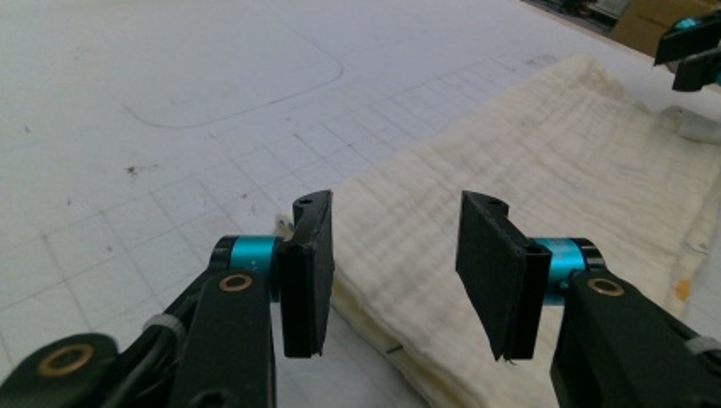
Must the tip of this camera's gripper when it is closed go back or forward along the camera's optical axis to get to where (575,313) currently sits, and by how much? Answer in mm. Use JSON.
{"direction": "back", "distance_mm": 48}

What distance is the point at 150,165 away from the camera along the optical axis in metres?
0.172

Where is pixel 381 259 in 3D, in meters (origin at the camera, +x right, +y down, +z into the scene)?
(0.009, 0.024, 0.159)

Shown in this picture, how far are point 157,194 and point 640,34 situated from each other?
10.554 ft

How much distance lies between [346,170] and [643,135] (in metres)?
0.245

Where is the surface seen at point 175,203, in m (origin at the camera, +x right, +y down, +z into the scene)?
(-0.080, 0.000, 0.160)

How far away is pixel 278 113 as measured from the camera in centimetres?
21.8

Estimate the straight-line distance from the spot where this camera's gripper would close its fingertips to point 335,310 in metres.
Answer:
0.046

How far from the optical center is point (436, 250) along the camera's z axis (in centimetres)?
16.7

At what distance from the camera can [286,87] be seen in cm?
23.9

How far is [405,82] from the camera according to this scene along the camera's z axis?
27.3 cm

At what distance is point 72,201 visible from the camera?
0.151 meters

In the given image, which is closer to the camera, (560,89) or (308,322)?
(308,322)

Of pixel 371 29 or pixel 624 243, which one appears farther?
pixel 371 29

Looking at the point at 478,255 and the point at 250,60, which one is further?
the point at 250,60

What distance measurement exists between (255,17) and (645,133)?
0.324m

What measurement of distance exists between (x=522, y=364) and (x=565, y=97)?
0.805ft

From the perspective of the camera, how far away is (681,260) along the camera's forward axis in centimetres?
19.1

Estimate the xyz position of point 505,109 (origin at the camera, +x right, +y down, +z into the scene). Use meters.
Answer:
(0.106, -0.069, 0.269)

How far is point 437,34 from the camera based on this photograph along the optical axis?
350mm

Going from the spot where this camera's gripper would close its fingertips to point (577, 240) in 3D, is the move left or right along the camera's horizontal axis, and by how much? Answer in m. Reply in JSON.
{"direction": "right", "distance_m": 0.039}

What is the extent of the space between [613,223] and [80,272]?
0.822 ft

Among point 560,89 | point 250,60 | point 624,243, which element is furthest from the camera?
point 560,89

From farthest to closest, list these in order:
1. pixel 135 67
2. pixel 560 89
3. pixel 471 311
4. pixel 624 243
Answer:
pixel 560 89 → pixel 135 67 → pixel 624 243 → pixel 471 311

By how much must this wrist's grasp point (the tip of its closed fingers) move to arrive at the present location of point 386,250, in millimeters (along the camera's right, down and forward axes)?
(2, 13, 49)

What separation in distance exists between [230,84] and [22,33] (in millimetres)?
132

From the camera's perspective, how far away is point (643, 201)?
222mm
